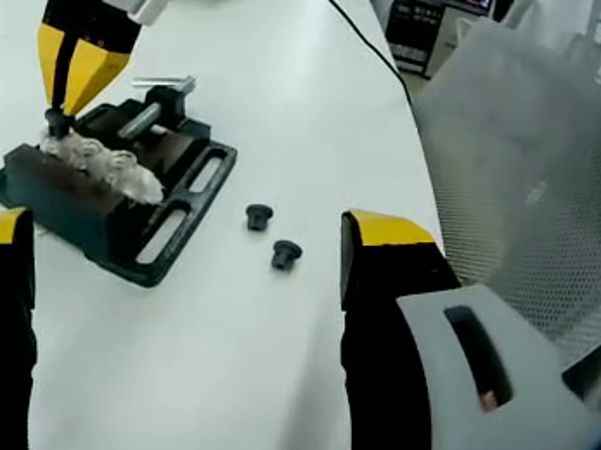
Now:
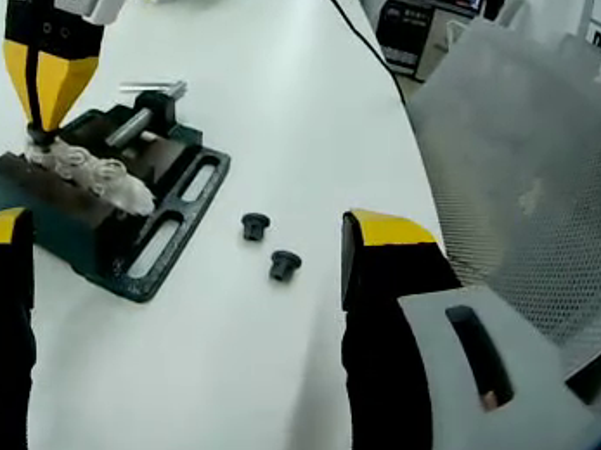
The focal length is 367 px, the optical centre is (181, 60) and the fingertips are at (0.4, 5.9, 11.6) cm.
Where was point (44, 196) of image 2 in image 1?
[59, 185]
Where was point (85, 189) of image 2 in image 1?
[98, 179]
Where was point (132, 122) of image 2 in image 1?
[143, 115]
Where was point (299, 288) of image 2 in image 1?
[300, 277]
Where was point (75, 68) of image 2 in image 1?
[111, 59]
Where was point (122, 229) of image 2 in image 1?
[131, 217]
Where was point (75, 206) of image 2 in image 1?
[89, 195]
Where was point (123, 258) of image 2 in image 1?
[133, 245]
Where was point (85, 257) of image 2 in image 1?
[97, 243]
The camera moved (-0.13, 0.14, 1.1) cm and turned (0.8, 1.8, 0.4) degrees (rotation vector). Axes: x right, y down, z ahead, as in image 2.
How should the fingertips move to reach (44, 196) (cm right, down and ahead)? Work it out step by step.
Same point in image 1: (59, 185)
Lens distortion: too large to triangulate
Depth by eye ~ 17.9 cm
Right of the camera ~ -7.4 cm
Down from the camera ~ 7.4 cm
Offset = (right, down, depth) - fingertips = (-7.4, 7.4, 17.9) - (0.4, 5.9, 11.6) = (-7.8, 1.5, 6.3) cm
Would the fingertips close on that exact spot? no
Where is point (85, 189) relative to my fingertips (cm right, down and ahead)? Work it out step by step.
Same point in image 1: (98, 179)
Lens distortion: small
With the camera's turn undone = (98, 179) rotated by (-0.8, -1.8, -0.4) degrees = (86, 186)
Parallax in y = 186 - 189 = -3 px, too small to triangulate
Depth by eye ~ 18.8 cm
Right of the camera ~ -5.3 cm
Down from the camera ~ 7.1 cm
Offset = (right, down, depth) - fingertips = (-5.3, 7.1, 18.8) - (0.4, 5.9, 11.6) = (-5.7, 1.2, 7.2) cm
Would the fingertips close on that exact spot? no
